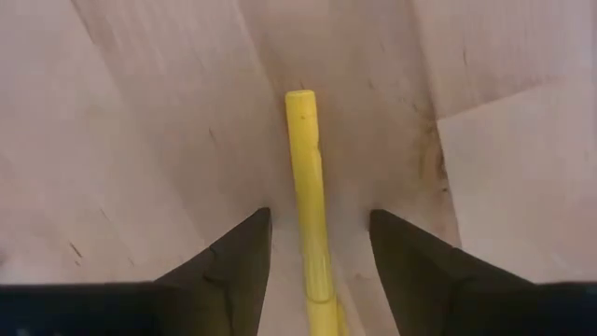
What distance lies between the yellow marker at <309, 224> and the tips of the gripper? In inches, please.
about 0.3in
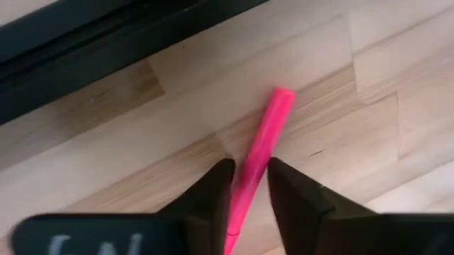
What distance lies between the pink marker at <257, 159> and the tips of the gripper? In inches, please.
about 0.9in
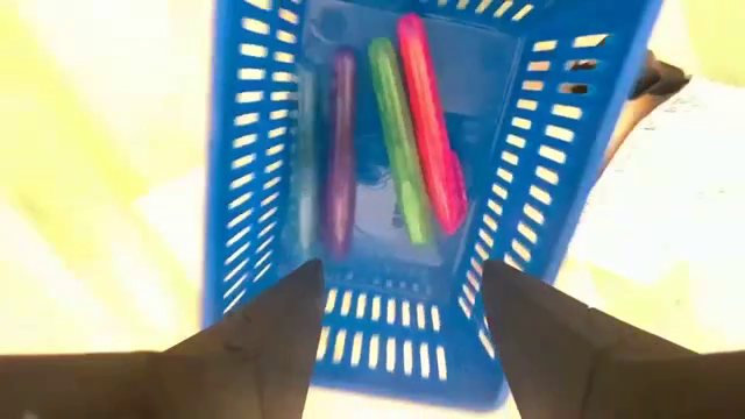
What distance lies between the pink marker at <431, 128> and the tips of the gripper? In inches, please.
about 2.8in
